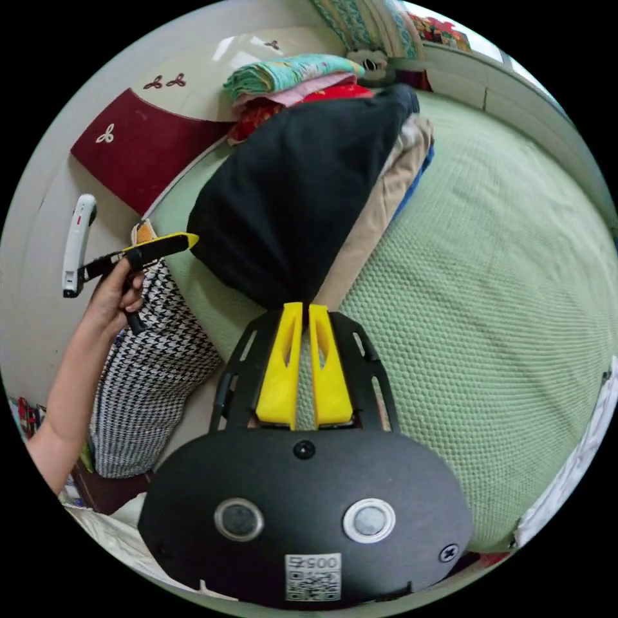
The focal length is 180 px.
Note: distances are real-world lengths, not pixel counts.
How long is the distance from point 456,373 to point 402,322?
8.0cm

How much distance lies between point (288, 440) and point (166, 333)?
646 mm

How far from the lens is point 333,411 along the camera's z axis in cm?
6.2

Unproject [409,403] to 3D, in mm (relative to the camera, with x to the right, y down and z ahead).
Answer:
(97, 89, 148)

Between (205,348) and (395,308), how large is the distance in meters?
0.671

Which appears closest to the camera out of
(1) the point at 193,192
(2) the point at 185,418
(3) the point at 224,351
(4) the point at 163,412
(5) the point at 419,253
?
(5) the point at 419,253

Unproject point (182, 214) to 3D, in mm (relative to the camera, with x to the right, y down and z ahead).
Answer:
(-372, -283, 394)

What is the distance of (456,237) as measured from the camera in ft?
0.567

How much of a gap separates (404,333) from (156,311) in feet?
2.051

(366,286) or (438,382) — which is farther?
(366,286)

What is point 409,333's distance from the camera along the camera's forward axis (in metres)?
0.168

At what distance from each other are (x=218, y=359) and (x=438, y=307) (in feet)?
2.596

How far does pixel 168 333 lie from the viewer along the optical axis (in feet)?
1.613

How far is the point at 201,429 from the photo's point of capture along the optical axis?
2.314ft

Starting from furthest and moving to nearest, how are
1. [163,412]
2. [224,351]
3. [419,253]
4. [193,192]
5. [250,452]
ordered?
[163,412] > [193,192] > [224,351] > [419,253] > [250,452]

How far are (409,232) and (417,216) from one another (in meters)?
0.033

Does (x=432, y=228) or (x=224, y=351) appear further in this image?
(x=224, y=351)

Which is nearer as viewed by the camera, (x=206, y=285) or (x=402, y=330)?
(x=402, y=330)

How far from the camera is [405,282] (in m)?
0.185

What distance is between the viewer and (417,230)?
0.192 m

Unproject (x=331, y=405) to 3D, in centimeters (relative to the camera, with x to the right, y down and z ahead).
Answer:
(0.8, 3.6, 6.4)

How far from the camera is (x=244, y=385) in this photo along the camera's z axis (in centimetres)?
6.8

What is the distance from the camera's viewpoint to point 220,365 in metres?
0.732
